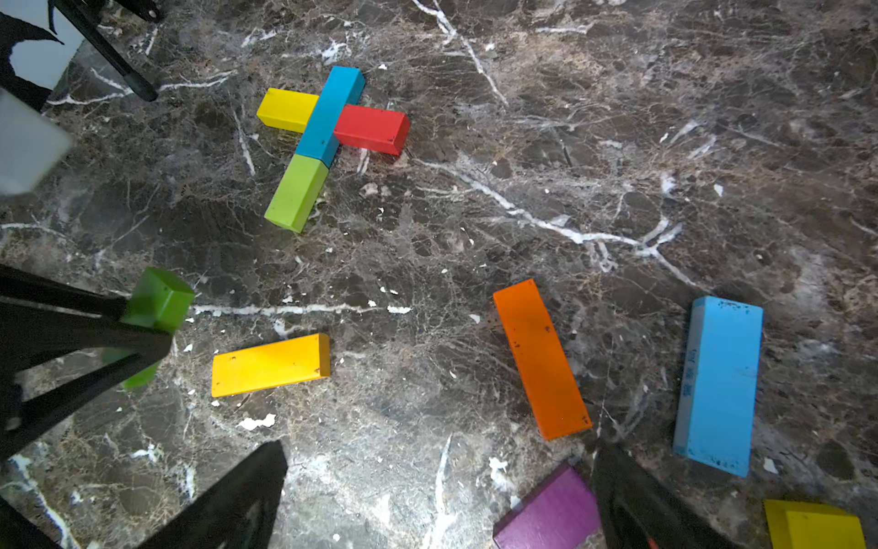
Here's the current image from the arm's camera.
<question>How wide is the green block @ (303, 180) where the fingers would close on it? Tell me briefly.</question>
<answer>Best guess: 33mm.</answer>
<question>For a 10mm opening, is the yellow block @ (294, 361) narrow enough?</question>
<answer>no</answer>
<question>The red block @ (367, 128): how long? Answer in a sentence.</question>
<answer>I'd say 64mm.</answer>
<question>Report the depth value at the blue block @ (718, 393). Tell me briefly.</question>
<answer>About 168mm from the camera.</answer>
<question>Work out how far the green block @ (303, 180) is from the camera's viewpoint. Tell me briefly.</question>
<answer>Roughly 263mm from the viewpoint.</answer>
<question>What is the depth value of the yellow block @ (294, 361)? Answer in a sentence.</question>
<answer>The camera is 224mm from the yellow block @ (294, 361).</answer>
